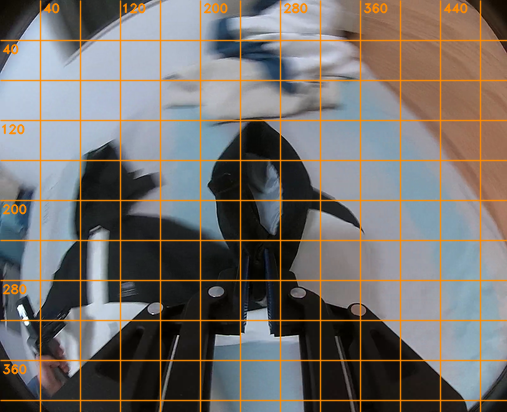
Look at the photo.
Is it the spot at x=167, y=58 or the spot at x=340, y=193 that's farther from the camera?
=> The spot at x=167, y=58.
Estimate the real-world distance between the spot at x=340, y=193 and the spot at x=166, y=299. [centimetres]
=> 34.3 cm.
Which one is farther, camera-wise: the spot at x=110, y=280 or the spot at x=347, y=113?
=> The spot at x=347, y=113.
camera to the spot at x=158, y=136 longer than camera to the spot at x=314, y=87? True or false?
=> True.
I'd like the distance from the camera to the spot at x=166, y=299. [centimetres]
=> 26.4 cm.
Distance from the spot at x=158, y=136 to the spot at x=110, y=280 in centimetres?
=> 40.1 cm.
